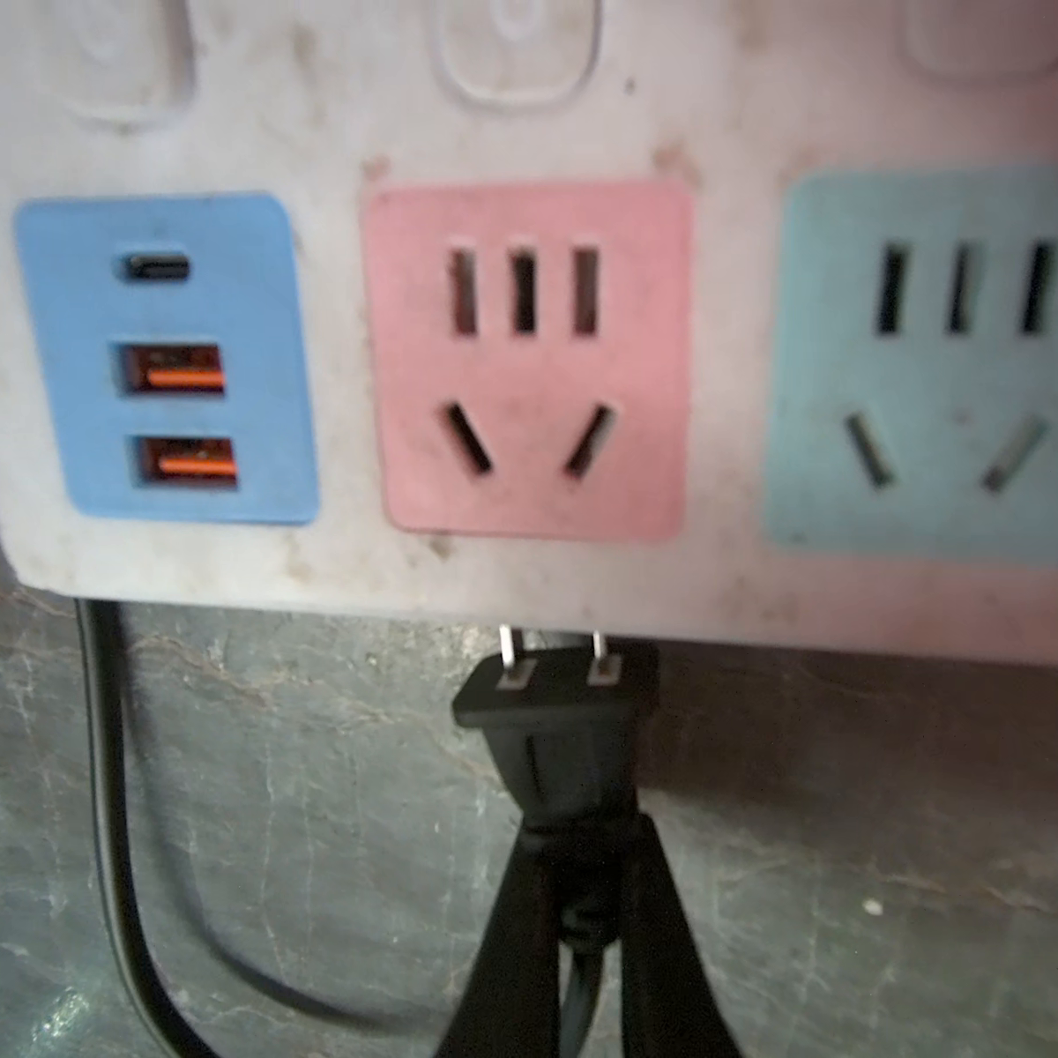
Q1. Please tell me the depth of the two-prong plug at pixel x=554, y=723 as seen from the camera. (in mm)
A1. around 81 millimetres

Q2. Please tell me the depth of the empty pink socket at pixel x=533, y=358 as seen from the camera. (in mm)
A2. around 64 millimetres

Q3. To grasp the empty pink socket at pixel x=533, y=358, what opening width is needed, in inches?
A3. around 1.4 inches

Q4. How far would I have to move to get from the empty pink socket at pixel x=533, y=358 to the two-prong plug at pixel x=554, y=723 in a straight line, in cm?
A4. around 4.5 centimetres

